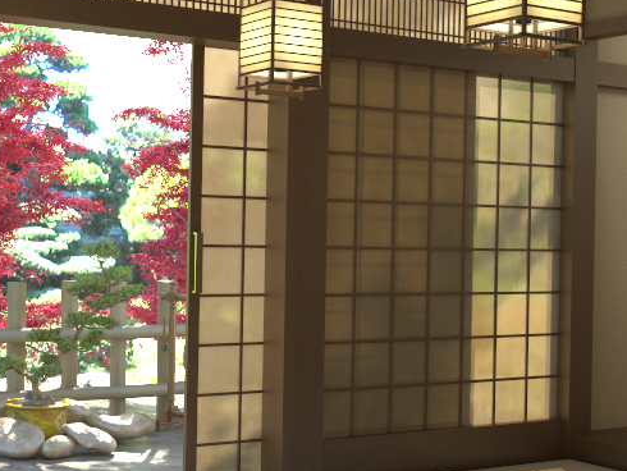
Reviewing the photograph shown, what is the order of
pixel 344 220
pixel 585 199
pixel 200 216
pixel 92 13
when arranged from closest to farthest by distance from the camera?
pixel 92 13
pixel 200 216
pixel 344 220
pixel 585 199

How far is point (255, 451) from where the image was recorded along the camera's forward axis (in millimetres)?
5872

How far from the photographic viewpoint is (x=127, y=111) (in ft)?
31.9

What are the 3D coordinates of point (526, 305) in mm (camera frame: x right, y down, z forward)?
(1239, 409, 6834)

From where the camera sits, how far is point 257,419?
231 inches

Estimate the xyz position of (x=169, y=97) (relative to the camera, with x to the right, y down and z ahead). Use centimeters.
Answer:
(-155, -148, 1212)

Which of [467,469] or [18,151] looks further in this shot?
[18,151]

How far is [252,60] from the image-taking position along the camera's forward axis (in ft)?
13.2

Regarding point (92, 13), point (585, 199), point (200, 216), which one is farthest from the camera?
point (585, 199)

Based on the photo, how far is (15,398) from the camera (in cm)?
737

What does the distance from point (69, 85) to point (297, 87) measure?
6.50 m

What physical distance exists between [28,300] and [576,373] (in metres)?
6.41

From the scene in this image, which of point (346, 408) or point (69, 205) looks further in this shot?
point (69, 205)

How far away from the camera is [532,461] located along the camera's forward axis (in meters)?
6.80

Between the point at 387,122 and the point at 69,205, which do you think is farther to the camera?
the point at 69,205

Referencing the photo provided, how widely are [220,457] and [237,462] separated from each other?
106 mm

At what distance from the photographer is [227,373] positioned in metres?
5.76

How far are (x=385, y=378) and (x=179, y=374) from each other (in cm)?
627

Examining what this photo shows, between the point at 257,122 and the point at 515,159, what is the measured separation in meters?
1.72

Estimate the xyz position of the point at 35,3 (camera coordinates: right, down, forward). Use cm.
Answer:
(-123, -103, 493)

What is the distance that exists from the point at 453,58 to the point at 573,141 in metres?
1.03

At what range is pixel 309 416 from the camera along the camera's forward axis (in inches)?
229

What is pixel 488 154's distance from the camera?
664cm
